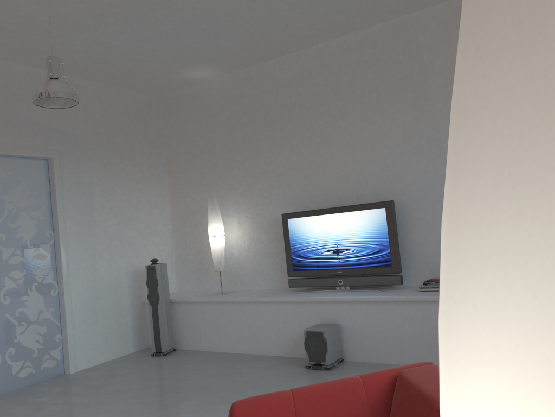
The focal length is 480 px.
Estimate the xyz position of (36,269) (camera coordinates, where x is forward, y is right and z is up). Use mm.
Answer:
(5351, -2682, -673)

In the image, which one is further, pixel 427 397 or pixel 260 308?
pixel 260 308

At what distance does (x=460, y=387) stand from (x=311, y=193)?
5.41 meters

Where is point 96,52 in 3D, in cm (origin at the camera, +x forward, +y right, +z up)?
(525, -197, 170)

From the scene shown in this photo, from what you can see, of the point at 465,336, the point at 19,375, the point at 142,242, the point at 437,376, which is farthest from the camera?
the point at 142,242

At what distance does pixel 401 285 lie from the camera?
16.9 ft

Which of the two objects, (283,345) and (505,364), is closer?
(505,364)

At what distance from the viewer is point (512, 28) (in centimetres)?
28

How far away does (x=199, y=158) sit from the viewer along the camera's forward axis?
6697mm

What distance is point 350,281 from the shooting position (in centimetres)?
521

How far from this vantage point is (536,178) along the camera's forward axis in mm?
259

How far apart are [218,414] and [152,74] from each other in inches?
165

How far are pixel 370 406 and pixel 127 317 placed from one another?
4.81 metres

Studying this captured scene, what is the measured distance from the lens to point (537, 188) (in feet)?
0.85

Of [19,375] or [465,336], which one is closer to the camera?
[465,336]

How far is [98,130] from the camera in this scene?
20.1ft

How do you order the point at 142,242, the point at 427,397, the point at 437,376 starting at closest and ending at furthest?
the point at 427,397, the point at 437,376, the point at 142,242

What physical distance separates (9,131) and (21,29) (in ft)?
3.87

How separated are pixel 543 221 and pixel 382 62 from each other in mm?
5315

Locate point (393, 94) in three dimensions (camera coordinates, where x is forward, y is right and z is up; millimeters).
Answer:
(5164, 1249, 1226)

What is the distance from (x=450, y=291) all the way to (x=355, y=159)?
5156 mm

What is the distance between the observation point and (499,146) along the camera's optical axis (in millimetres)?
298

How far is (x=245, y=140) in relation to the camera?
20.5 feet
